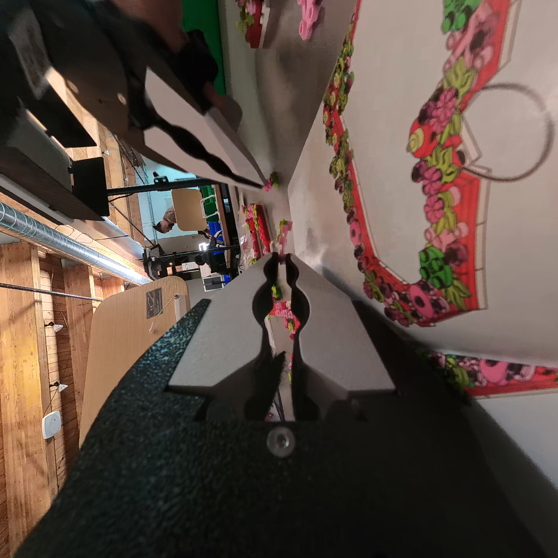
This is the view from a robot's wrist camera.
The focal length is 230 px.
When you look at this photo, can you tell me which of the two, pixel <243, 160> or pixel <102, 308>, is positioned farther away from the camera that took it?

Pixel <102, 308>

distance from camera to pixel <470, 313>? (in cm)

About 6.1 centimeters

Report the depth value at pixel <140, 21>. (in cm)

About 13.3 centimeters

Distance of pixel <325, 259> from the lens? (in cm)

About 14.0 centimeters

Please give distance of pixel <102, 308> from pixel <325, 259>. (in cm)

About 61.8 centimeters

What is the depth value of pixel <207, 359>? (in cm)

About 7.1 centimeters

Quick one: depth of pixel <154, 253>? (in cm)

About 166.3 centimeters

